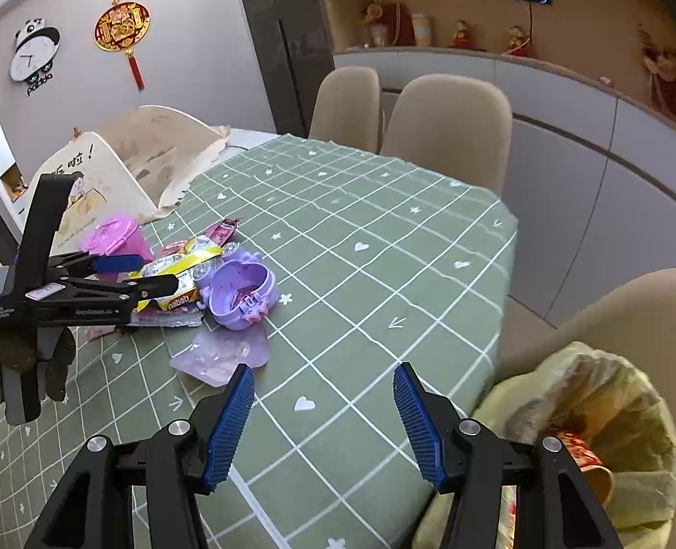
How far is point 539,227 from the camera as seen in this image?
88.6cm

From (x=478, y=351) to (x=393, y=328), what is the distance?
74mm

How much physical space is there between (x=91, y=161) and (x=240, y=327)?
0.521 m

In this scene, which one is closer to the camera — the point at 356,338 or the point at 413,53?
the point at 356,338

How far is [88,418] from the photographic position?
19.6 cm

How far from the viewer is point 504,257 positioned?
0.929 ft

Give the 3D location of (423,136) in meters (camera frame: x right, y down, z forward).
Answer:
(0.250, -0.406, 0.778)

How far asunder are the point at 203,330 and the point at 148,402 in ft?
0.295

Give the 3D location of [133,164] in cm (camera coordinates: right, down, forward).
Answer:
(-53.8, -30.9, 61.9)

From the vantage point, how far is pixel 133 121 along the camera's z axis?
1.875 feet

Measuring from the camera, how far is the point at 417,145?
80.5 centimetres

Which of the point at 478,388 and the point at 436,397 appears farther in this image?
the point at 478,388

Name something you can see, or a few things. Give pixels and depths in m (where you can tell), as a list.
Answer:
- tablecloth [370,241]: 0.326 m
- crumpled clear purple wrapper [226,352]
- yellow bag [578,420]

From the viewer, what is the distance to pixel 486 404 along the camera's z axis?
174 millimetres

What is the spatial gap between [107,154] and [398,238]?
56.5 centimetres

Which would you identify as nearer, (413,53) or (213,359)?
(213,359)

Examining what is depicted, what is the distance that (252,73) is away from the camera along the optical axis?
172.8cm

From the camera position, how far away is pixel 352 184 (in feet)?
1.410
